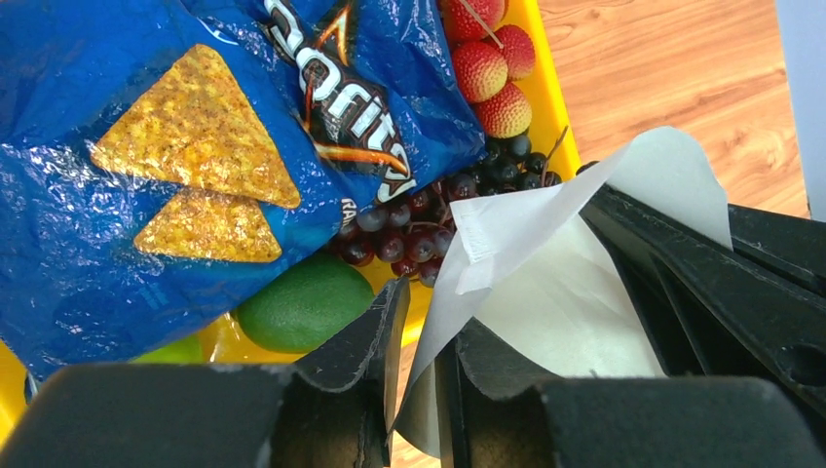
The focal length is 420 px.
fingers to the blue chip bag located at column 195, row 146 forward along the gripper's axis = 2.1 inches
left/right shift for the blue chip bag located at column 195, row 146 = 3.5 inches to the left
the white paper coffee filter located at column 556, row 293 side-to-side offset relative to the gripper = 2.0 inches to the right
